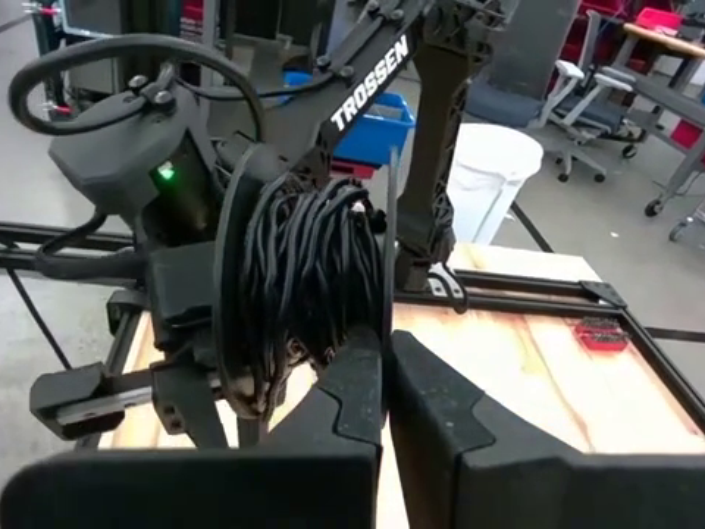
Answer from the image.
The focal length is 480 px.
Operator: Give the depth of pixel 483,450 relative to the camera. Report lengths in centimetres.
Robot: ~6 cm
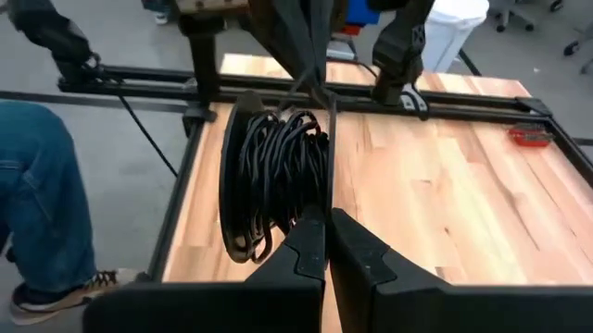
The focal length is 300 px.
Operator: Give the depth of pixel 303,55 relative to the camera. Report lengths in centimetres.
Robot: ~17 cm
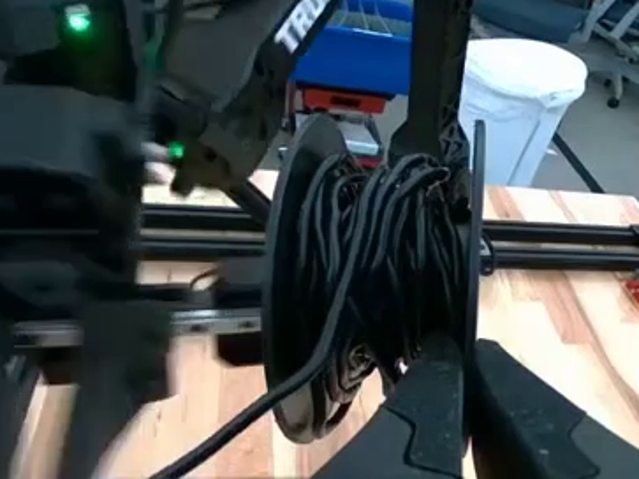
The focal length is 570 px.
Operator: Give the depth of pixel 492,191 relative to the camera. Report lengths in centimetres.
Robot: ~80 cm
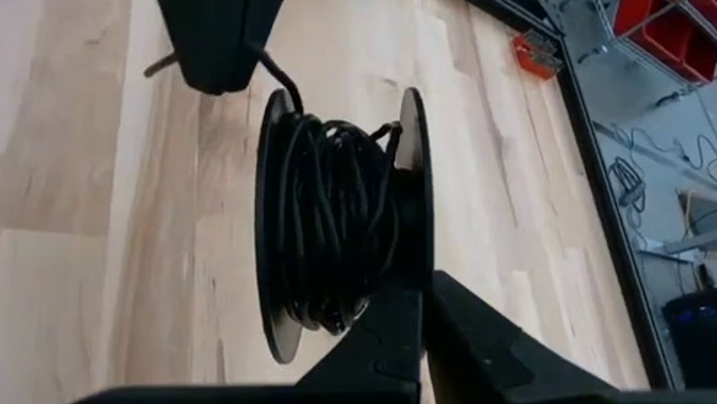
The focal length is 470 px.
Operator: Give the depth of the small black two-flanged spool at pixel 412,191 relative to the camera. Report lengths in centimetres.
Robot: ~11 cm
